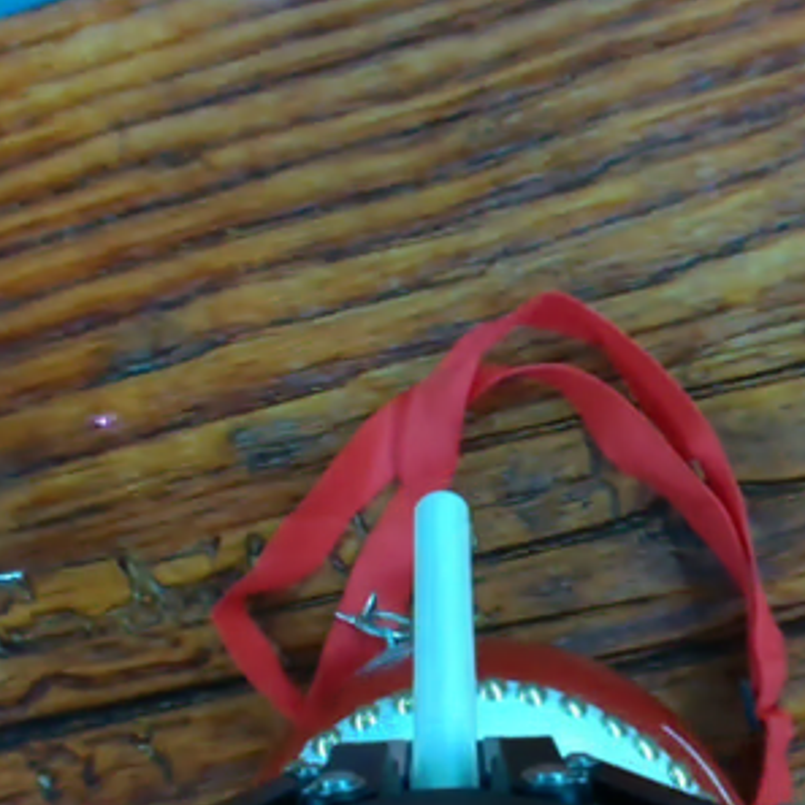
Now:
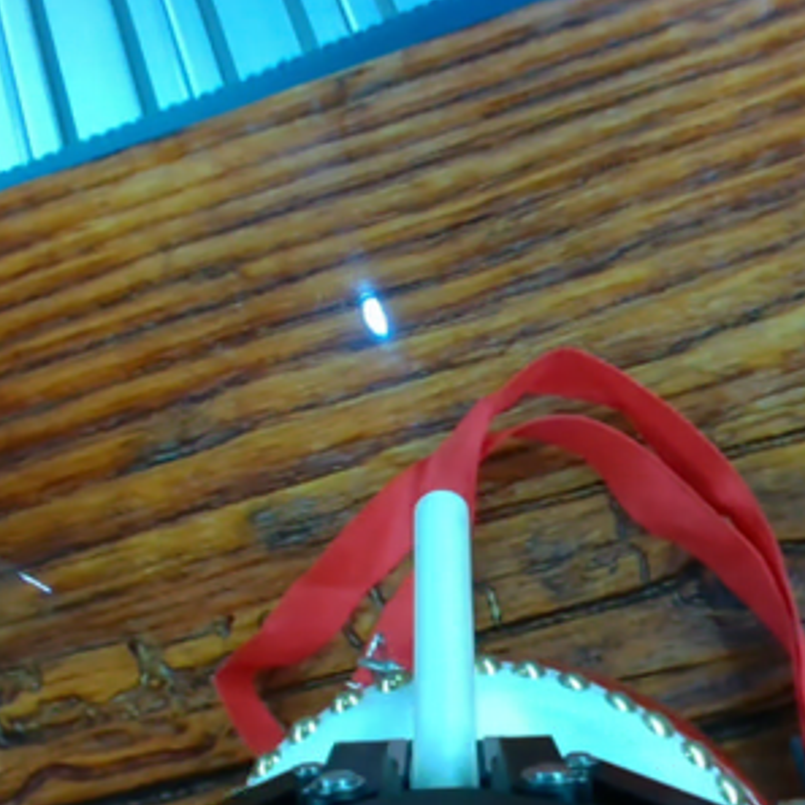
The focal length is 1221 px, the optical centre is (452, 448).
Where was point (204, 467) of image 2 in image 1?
[180, 381]
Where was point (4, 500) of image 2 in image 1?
out of view
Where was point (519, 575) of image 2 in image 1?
[495, 507]
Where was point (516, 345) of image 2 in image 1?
[497, 265]
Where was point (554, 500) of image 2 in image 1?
[531, 432]
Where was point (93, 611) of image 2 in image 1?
[79, 526]
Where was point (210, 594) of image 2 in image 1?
[195, 514]
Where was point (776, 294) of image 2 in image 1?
[759, 223]
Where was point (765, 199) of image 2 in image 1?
[757, 114]
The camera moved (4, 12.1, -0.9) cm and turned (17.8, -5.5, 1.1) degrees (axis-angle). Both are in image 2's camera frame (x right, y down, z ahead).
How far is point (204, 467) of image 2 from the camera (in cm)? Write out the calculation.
Match in image 1: (180, 381)
Lens distortion: small
Corrected for the turn = (180, 381) rotated by (-17.8, 5.5, -1.1) degrees = (297, 770)
Shift in y = 770 - 467 = 303 px
Pixels from centre = 770 - 448 = 322 px
Depth = (focal length * move down - pixels from centre * move ahead) / shift = (1221 * 12.1 - 322 * (-0.9)) / 303 = (14774.1 - (-289.8)) / 303 = 15063.9 / 303 = 49.7 cm
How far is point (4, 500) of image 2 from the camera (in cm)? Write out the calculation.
Match in image 1: out of view, so can't triangulate
Depth ≈ 50.4 cm
